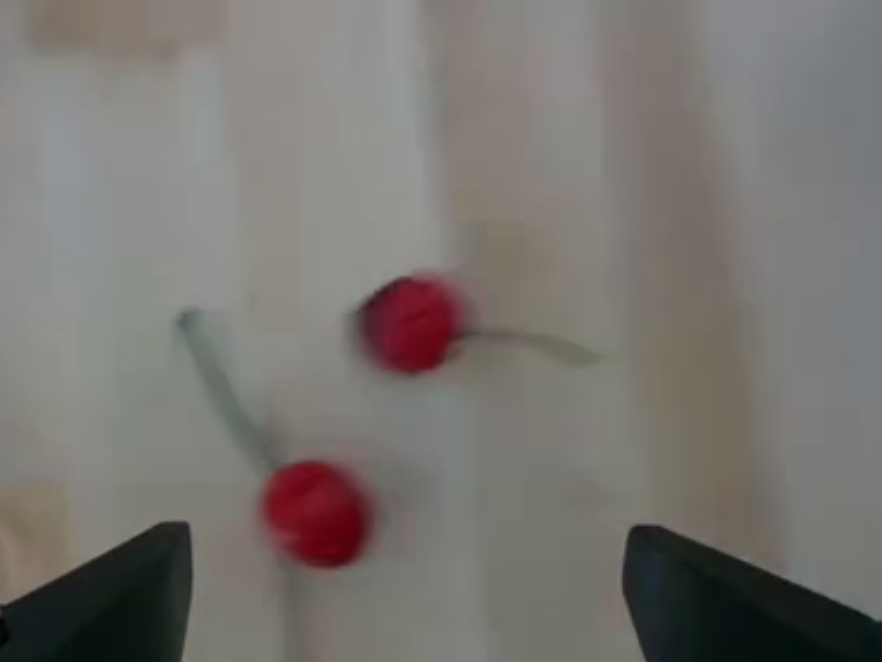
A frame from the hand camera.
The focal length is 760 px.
the red berry at x=314, y=501 ahead of fingertips along the tool axis (meters):
0.043
